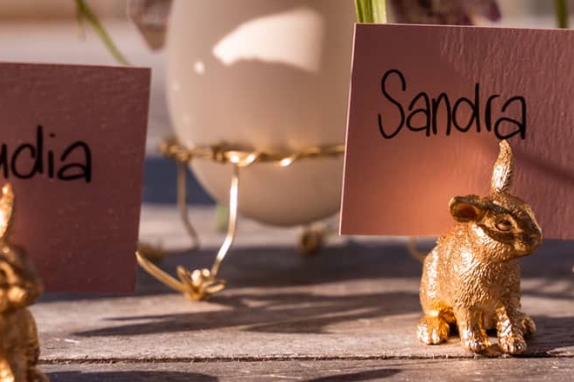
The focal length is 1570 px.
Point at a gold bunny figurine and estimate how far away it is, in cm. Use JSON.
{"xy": [480, 269], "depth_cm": 27.1}
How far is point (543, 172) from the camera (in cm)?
28.1
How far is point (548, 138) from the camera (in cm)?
28.0
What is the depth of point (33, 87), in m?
0.257
